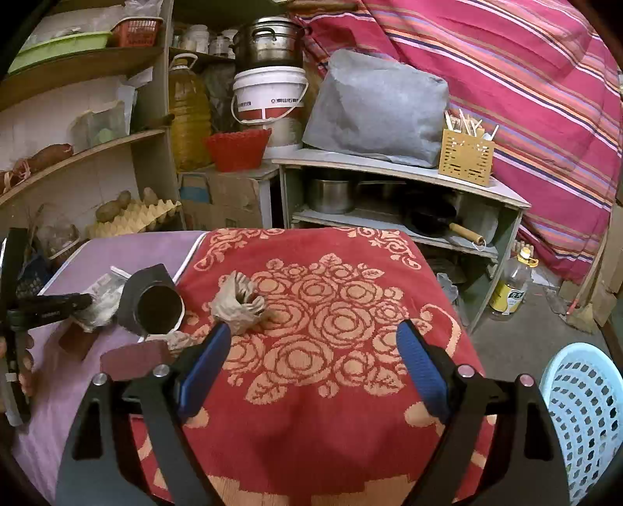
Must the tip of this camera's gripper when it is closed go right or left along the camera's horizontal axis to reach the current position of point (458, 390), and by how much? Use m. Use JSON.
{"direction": "right", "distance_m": 0.050}

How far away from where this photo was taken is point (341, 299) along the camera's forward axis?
260mm

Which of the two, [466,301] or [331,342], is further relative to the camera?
[466,301]

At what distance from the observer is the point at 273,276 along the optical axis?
0.297 metres

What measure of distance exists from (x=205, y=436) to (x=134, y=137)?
29.14 inches

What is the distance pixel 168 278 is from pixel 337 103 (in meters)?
0.722

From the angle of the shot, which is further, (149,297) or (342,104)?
(342,104)

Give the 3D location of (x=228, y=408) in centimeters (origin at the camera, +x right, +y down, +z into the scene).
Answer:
(-6.6, 12.0, 15.1)

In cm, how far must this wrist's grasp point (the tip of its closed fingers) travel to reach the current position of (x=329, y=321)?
11.0

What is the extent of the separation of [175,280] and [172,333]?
0.140m

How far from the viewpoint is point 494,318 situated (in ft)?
2.623

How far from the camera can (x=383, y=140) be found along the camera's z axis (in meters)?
0.636

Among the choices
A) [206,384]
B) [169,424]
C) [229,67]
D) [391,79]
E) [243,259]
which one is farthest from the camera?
[229,67]

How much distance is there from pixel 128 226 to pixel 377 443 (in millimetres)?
777

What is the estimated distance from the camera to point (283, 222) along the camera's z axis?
791 mm

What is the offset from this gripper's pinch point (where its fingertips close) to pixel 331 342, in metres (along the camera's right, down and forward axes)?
(0.016, 0.044, 0.082)

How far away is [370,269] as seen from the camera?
303 mm

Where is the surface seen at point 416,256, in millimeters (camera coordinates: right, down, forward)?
(153, 1, 331)

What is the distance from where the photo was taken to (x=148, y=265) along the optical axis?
309mm

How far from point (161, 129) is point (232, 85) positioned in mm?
381

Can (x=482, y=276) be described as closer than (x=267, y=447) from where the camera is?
No

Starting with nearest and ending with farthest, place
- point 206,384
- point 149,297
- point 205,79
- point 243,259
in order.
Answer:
point 206,384
point 149,297
point 243,259
point 205,79

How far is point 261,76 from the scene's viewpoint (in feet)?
2.212

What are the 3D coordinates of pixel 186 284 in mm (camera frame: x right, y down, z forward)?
(-162, 38, 278)

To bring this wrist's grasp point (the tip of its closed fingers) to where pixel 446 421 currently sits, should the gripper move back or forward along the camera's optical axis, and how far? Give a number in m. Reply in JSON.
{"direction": "back", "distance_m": 0.074}

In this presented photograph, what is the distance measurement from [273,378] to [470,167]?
66.2 centimetres

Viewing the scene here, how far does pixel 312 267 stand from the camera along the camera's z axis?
31.2 cm
